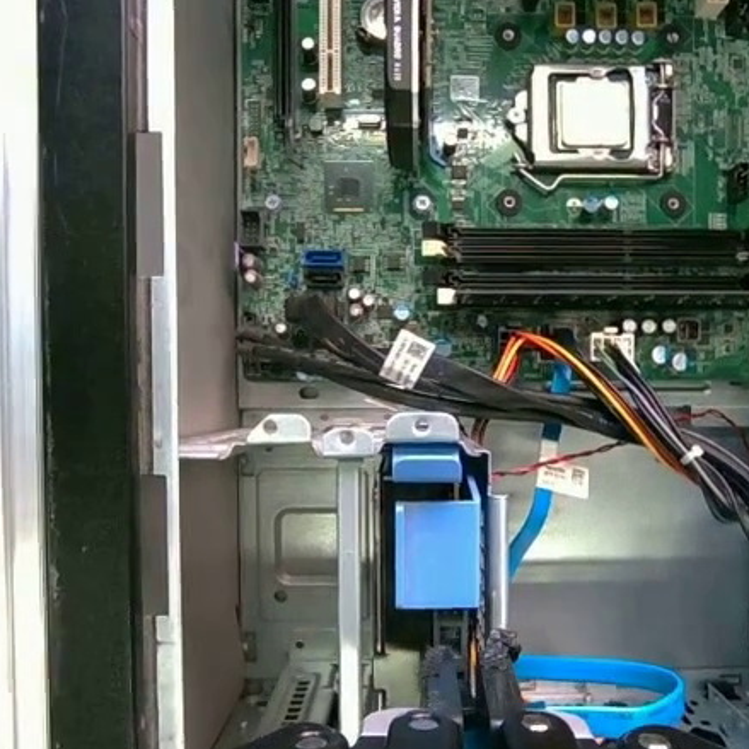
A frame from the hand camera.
Would the CPU socket survive a crop that discards the right half of the image?
no

Which way should the camera pan to bring the CPU socket to the middle of the frame: left or right?
right

